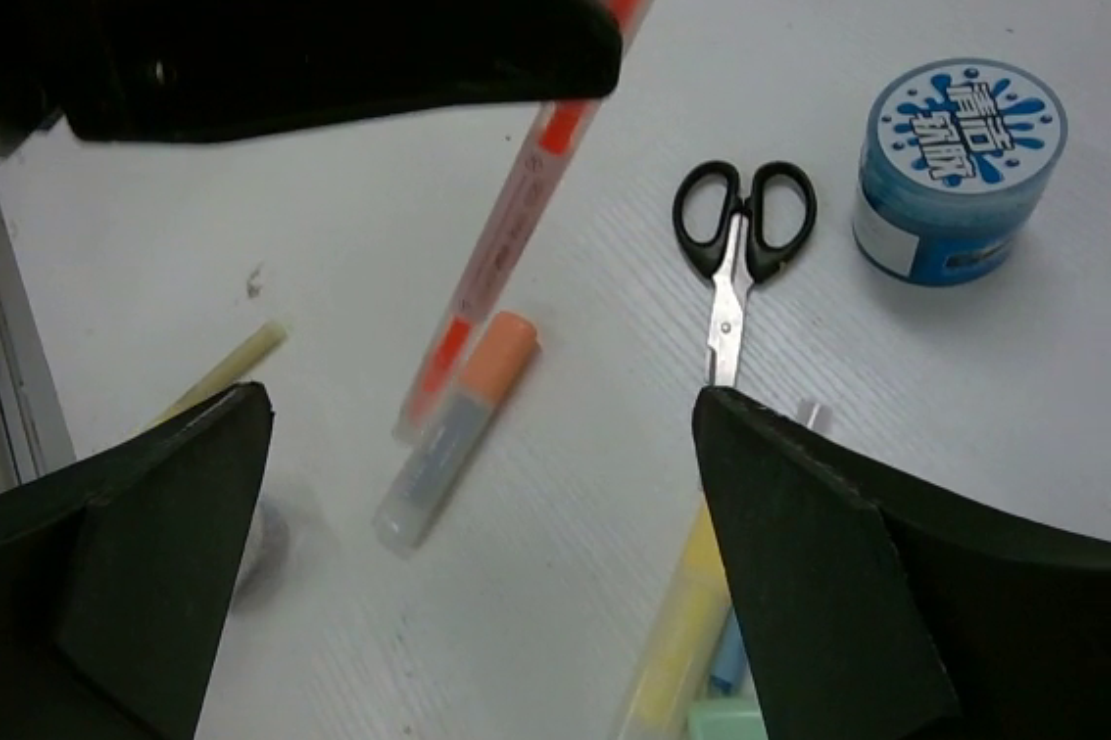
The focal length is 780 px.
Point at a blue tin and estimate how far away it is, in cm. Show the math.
Position in the image: (961, 171)
Edge pixels: (894, 275), (1000, 63)
Apparent size = sqrt((1000 - 894)**2 + (275 - 63)**2) = 237 px
Real size ~ 8.9 cm
Depth = focal length * real size / apparent size = 780 * 8.9 / 237 = 29.3 cm
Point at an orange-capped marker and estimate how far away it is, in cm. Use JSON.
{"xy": [455, 435], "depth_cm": 36.3}
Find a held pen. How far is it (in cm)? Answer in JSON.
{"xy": [543, 161], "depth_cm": 15.3}
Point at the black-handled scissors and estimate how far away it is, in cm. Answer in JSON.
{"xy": [739, 239], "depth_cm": 35.8}
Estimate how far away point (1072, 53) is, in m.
0.350
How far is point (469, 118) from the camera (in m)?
0.453
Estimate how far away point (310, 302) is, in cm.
43.2
